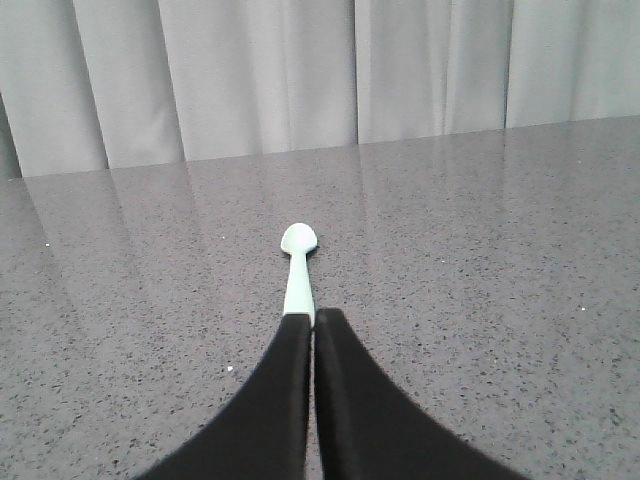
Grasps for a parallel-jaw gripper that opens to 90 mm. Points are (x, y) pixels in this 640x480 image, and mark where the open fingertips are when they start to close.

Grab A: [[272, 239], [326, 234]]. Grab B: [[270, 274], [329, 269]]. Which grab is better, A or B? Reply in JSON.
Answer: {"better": "B", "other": "off_balance"}

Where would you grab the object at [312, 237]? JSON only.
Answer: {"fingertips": [[278, 267], [321, 264]]}

